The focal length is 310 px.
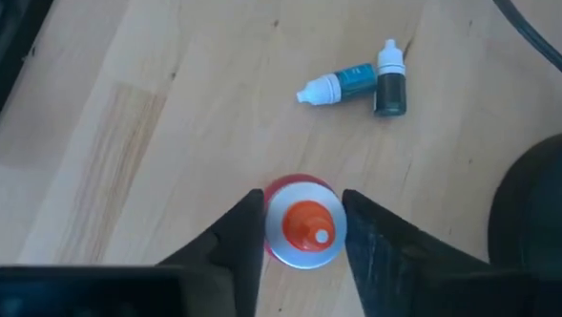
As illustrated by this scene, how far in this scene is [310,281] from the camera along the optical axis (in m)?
0.187

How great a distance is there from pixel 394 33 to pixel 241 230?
189 millimetres

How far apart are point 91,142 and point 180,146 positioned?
0.055 meters

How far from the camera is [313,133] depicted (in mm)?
198

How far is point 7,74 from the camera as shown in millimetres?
189

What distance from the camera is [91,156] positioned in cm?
18.6

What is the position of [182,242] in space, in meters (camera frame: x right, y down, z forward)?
(-0.059, 0.050, 0.184)

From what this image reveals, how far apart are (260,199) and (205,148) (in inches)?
3.98

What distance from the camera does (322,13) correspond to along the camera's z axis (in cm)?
20.9

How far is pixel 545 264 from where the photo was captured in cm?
17.4

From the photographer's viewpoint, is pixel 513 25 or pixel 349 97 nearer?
pixel 349 97

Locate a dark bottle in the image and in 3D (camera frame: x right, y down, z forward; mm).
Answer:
(391,83), at (66, -45, 189)

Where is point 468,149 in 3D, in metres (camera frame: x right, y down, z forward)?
(0.122, -0.006, 0.205)

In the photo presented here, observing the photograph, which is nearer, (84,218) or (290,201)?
(290,201)

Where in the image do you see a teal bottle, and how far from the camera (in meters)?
(338,84), 0.186 meters

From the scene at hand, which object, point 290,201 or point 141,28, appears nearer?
point 290,201

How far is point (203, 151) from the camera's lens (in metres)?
0.192

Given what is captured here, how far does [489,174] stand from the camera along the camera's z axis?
20.4 centimetres

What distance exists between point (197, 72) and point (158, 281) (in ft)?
0.592
